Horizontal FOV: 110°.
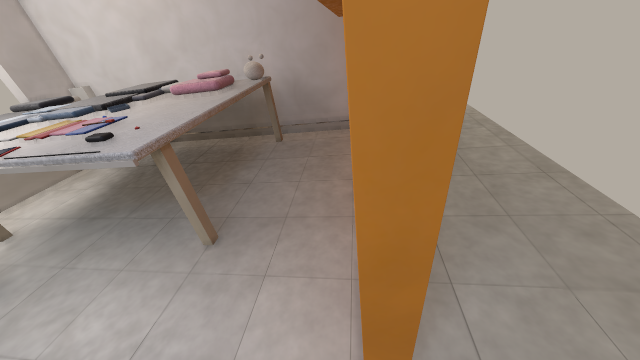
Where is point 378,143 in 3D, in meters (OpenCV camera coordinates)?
(0.074, -0.046, 0.288)

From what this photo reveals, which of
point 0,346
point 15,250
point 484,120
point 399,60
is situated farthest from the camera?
point 484,120

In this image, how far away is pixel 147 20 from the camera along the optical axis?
249.0 centimetres

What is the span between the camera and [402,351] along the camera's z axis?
594mm

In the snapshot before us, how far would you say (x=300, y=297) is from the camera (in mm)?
1067

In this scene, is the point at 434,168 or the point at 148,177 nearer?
the point at 434,168

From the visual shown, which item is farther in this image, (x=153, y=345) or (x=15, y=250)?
(x=15, y=250)

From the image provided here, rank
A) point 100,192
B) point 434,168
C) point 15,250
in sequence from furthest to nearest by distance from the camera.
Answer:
point 100,192, point 15,250, point 434,168

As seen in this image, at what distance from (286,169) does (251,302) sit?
4.142 ft

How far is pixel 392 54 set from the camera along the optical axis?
23.4 cm

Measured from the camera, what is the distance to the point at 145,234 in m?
1.601

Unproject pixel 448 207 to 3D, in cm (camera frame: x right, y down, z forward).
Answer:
(81.6, 17.5, 144.2)

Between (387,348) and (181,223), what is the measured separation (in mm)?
1594

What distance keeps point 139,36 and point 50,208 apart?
2.009 meters

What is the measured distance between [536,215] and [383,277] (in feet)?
4.626

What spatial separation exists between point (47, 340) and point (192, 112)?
51.12 inches

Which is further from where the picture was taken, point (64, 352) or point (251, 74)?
point (251, 74)

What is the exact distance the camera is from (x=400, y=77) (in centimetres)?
24.4

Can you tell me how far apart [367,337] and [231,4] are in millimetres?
2972

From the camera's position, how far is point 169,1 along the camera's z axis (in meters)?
2.366

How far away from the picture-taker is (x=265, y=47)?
2.486m

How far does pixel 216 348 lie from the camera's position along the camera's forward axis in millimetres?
929

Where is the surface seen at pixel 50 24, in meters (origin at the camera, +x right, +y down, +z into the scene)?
(-3.138, -1.810, 2.643)
